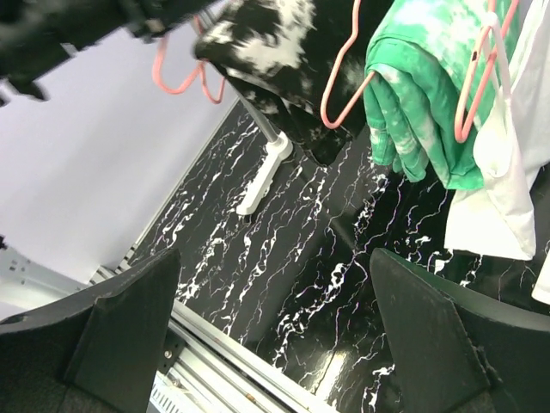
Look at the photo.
Q: What is the true 3D distance from point 44,159 to point 453,152, in cm? Answer in JSON.
A: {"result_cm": 81.3}
Q: Is distance camera to point 322,160 smaller than 30 cm? Answer in JSON.
A: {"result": false}
Q: Looking at this photo, what's the depth of point 472,82, in cm? Answer in JSON.
A: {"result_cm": 28.9}
Q: Compare point 44,159 with point 398,79: which one is closer to the camera? Answer in JSON.
A: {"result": "point 398,79"}
Q: Along the viewing direction, how far away is point 83,329, in cm? Answer in JSON.
A: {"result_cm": 7.5}
